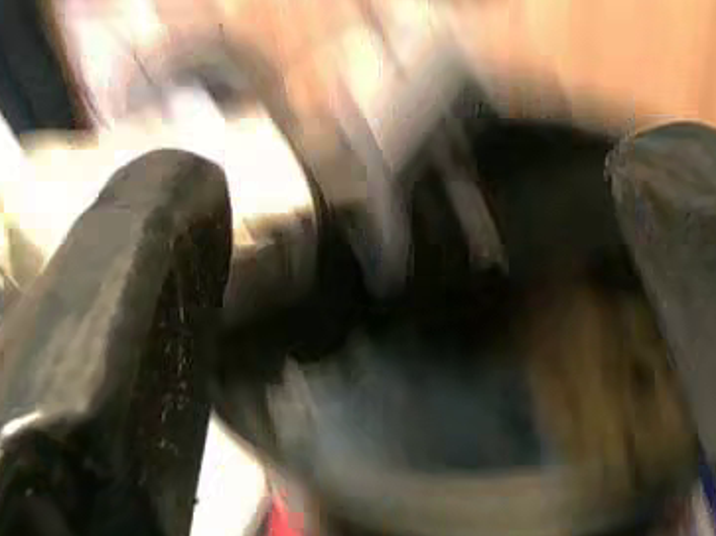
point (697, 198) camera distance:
78 millimetres.
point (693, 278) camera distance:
81 millimetres.
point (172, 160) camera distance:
92 millimetres.
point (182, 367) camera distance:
75 millimetres.
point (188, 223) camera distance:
80 millimetres.
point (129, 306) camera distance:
65 millimetres.
